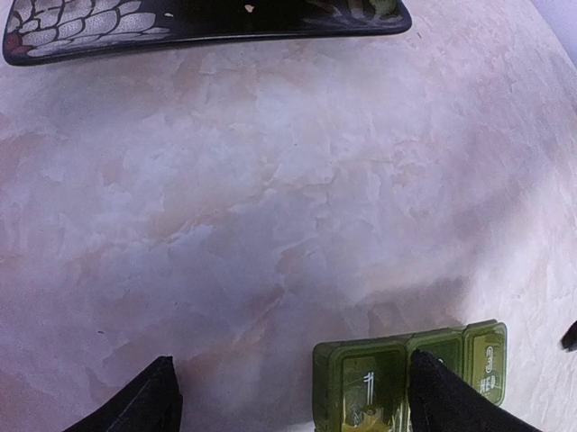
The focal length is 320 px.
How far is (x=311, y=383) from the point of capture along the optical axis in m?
0.110

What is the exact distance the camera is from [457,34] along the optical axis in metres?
0.197

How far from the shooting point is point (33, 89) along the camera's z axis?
0.101 m

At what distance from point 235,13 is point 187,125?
59 millimetres

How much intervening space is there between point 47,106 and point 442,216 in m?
0.189

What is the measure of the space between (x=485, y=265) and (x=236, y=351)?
13.4cm

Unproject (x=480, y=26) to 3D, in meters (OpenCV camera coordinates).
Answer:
(0.175, -0.175, 0.219)

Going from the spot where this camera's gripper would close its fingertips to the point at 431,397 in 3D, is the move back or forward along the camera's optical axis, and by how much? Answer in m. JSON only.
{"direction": "back", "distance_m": 0.019}

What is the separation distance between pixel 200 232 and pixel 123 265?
0.031 metres

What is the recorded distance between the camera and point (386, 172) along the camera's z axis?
0.141 metres

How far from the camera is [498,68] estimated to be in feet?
0.676

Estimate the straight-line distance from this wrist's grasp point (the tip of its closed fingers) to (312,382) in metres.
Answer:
0.021

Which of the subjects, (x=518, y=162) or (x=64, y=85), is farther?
(x=518, y=162)

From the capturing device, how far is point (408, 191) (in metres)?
0.143

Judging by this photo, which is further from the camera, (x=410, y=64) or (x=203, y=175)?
(x=410, y=64)

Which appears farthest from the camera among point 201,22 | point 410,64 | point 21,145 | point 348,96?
point 410,64

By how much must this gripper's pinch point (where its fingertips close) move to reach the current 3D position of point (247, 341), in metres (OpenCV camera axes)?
(-0.016, -0.006, 0.013)

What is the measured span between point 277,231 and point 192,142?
1.88 inches

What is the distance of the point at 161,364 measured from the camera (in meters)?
0.086

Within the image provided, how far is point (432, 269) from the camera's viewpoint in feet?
0.450

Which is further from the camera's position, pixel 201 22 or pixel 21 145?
pixel 201 22

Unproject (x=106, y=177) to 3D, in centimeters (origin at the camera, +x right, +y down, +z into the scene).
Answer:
(-6.8, -1.4, 10.5)

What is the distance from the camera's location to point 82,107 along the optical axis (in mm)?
107

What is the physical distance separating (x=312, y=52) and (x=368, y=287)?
0.116 meters

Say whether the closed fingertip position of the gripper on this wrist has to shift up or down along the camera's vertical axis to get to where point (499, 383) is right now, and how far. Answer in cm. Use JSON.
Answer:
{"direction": "down", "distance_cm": 2.3}

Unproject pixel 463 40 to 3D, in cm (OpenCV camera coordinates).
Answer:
(13.7, -13.8, 19.8)

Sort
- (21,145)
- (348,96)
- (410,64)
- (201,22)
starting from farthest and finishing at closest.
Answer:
(410,64)
(348,96)
(201,22)
(21,145)
